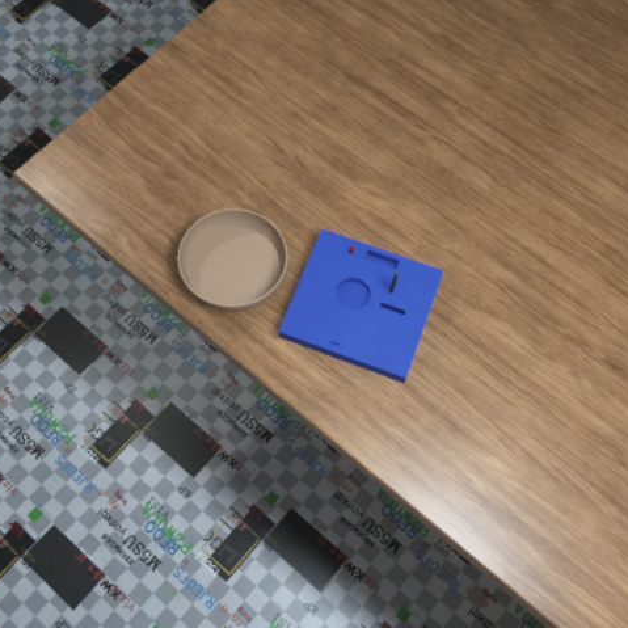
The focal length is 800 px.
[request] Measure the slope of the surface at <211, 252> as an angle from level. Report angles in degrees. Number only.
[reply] 0
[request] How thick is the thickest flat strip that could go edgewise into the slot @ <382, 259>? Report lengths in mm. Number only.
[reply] 13
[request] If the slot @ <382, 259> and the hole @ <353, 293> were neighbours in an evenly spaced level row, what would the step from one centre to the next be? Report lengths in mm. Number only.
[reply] 60
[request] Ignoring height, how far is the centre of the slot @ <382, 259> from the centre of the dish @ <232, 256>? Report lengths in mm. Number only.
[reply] 183
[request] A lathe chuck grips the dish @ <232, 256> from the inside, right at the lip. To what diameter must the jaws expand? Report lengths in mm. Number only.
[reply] 129
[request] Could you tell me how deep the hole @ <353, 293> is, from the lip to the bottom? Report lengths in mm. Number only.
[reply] 11
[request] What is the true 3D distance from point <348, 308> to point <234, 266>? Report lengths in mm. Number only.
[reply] 151
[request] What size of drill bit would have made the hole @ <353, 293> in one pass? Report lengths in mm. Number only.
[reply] 43
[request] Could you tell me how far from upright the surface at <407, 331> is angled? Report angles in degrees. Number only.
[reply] 90
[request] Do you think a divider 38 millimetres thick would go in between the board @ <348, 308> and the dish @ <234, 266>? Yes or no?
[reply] No
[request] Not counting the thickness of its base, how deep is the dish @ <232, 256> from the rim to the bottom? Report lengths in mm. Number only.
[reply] 29
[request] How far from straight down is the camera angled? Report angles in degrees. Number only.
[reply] 23
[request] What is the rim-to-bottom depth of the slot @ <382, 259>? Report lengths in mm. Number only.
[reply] 12
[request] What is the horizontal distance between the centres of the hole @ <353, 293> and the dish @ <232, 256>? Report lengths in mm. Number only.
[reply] 152
